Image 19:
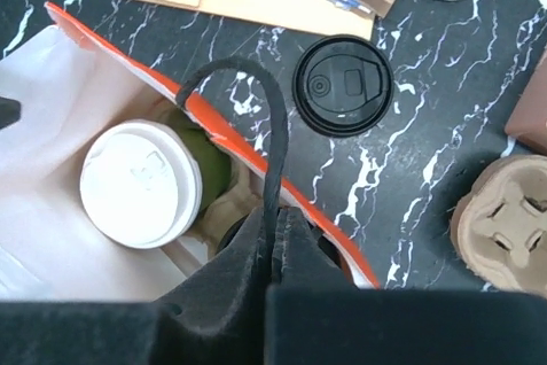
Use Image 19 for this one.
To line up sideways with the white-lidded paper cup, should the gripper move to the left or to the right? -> left
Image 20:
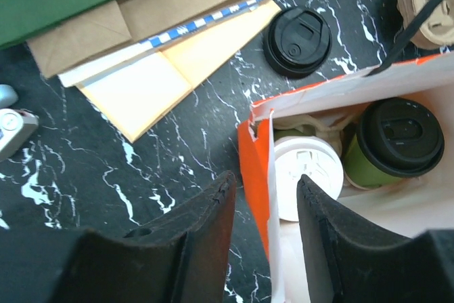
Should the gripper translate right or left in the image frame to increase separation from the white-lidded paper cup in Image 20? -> left
